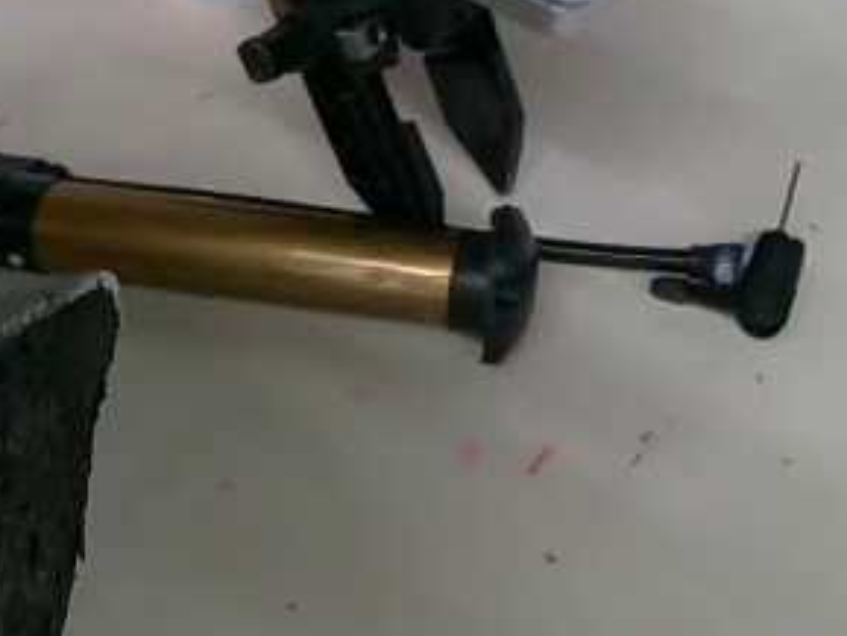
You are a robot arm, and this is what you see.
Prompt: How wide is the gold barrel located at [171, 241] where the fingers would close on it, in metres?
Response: 0.027 metres.

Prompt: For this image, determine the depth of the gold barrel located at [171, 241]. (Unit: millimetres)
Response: 335 millimetres.

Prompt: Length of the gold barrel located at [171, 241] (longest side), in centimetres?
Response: 12.4 centimetres.

